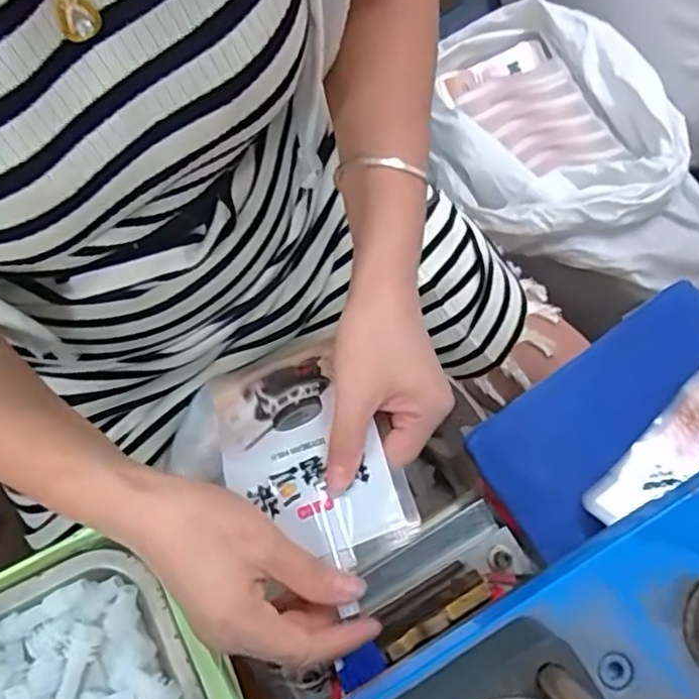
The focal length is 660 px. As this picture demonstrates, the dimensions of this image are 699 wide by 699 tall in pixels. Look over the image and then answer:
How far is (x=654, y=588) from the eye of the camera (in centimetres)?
20.9

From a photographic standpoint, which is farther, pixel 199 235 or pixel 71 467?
pixel 199 235

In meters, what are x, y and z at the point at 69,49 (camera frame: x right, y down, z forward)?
(-0.101, -0.108, 0.238)

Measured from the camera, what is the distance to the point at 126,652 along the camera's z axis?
1.298 feet

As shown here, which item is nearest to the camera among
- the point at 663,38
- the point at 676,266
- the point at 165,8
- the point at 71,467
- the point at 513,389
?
the point at 165,8

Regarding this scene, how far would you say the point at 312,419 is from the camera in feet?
1.25

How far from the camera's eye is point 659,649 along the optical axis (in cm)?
20.5

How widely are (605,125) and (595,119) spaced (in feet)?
0.05

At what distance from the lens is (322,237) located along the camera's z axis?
20.88 inches

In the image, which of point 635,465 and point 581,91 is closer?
point 635,465

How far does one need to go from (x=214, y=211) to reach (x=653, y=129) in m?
0.65

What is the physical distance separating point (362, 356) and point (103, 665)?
254mm

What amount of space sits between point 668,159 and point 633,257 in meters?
0.13

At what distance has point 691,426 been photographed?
1.395 ft

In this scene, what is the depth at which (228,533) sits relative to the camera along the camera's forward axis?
1.024ft

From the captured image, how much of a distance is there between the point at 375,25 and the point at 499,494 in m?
0.29

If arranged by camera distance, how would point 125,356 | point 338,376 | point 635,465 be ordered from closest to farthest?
point 338,376, point 635,465, point 125,356

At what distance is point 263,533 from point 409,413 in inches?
3.88

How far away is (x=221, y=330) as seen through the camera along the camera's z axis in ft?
1.71

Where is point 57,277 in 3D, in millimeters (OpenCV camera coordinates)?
(-184, -45, 416)

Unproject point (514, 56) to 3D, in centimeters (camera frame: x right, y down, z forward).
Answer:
(25.0, -44.3, 99.4)

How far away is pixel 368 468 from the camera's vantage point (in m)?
0.36
